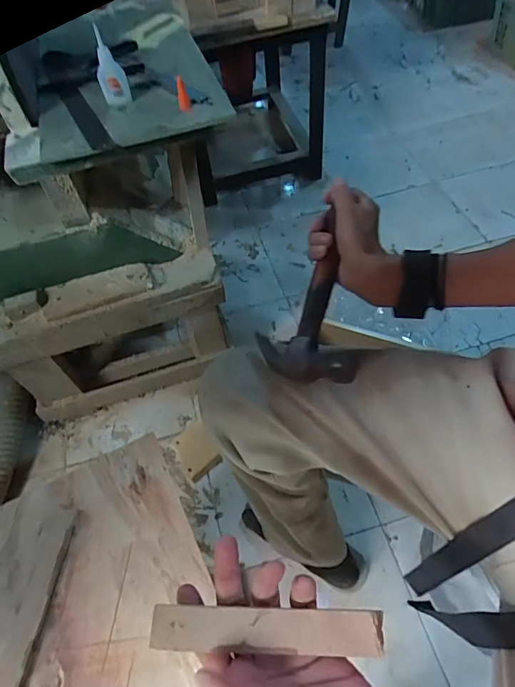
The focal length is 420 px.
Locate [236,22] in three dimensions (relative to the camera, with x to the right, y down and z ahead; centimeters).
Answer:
(-5.1, -77.8, 102.3)

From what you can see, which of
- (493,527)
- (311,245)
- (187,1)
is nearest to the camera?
(493,527)

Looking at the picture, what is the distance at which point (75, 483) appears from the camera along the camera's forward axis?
469 millimetres

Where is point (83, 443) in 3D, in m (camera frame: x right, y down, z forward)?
(-0.393, 0.226, 0.951)

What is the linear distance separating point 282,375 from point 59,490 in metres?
0.276

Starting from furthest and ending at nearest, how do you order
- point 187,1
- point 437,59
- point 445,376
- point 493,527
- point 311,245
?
point 437,59, point 187,1, point 311,245, point 445,376, point 493,527

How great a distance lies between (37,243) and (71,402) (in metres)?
0.372

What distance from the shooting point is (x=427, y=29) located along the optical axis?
1.822 m

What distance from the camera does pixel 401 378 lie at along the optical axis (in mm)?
411

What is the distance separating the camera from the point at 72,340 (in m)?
0.761

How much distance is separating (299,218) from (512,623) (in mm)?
1163

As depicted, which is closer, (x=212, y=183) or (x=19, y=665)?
(x=19, y=665)

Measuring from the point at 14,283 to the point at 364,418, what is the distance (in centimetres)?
65.2

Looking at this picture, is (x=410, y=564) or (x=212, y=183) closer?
(x=410, y=564)

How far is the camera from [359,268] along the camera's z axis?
0.400m

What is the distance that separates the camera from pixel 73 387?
88.7 cm

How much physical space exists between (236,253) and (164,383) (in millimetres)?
484

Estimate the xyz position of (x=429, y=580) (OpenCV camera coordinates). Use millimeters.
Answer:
(179, 246, 437)

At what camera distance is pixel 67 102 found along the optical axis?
58.8 centimetres

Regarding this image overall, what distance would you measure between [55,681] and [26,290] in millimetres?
602

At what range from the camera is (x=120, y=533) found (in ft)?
1.411

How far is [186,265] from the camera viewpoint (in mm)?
770

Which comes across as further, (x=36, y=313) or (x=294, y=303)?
(x=294, y=303)
